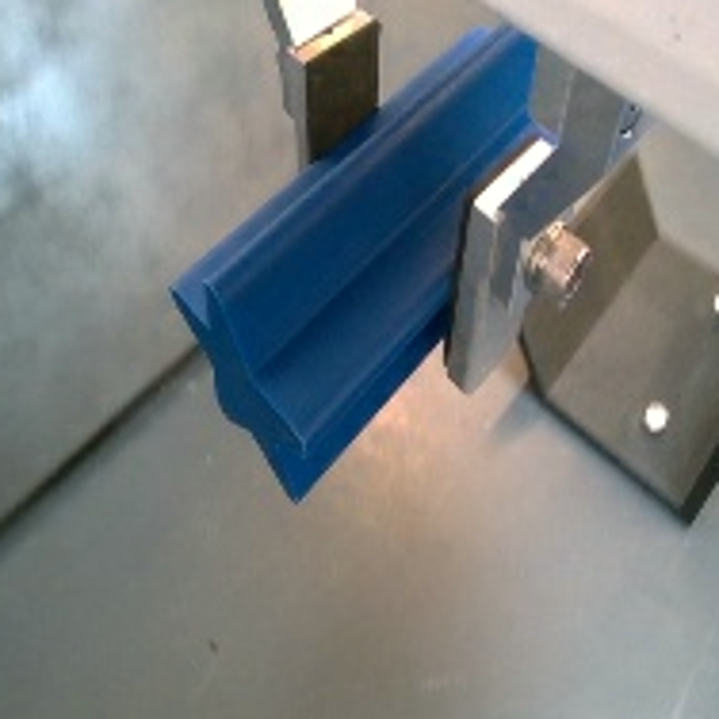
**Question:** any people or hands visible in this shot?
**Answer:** No, there are no people or hands in view.

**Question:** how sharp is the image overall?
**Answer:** It's a bit soft and low-res, but the main shapes are still easy to make out.

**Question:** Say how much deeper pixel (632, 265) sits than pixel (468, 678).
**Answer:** 9.8 cm

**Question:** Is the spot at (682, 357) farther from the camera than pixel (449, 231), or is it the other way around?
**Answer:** The spot at (682, 357)

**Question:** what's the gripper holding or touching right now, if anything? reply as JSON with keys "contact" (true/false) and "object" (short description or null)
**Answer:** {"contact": true, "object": "long blue piece with a ridged, roughly X-shaped profile"}

